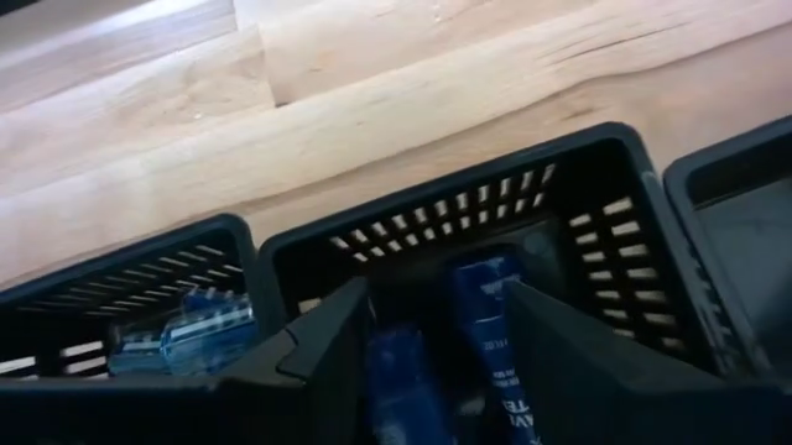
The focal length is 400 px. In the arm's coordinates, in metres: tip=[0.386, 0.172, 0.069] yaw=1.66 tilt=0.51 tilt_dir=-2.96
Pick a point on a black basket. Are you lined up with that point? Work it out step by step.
Black basket: at (727, 183)
Spot straight below the gripper: (432, 295)
Gap right in the image ~ 0.101 m
Gap up in the image ~ 0.037 m
Image right, in the arm's axes = (cos(yaw), sin(yaw)) = (cos(1.66), sin(1.66)) = (-0.089, 0.996)
Image up, in the arm's axes = (-sin(yaw), cos(yaw)) = (-0.996, -0.089)
Move = gap right * image right + gap up * image up = 0.101 * (-0.089, 0.996) + 0.037 * (-0.996, -0.089) = (-0.046, 0.097) m
Goal = tip + move = (0.386, 0.172) + (-0.046, 0.097) = (0.340, 0.269) m
Length of the move = sqrt((-0.046)**2 + 0.097**2) = 0.107 m
Lined up (within 0.02 m)? 0.107 >= 0.02, so no
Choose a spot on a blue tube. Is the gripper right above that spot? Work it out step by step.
Blue tube: at (405, 402)
Spot straight below the gripper: (432, 295)
Gap right in the image ~ -0.010 m
Gap up in the image ~ -0.034 m
Image right, in the arm's axes = (cos(yaw), sin(yaw)) = (cos(1.66), sin(1.66)) = (-0.089, 0.996)
Image up, in the arm's axes = (-sin(yaw), cos(yaw)) = (-0.996, -0.089)
Move = gap right * image right + gap up * image up = -0.010 * (-0.089, 0.996) + (-0.034) * (-0.996, -0.089) = (0.035, -0.007) m
Goal = tip + move = (0.386, 0.172) + (0.035, -0.007) = (0.421, 0.165) m
Length of the move = sqrt(0.035**2 + (-0.007)**2) = 0.036 m
Lined up (within 0.02 m)? 0.036 >= 0.02, so no
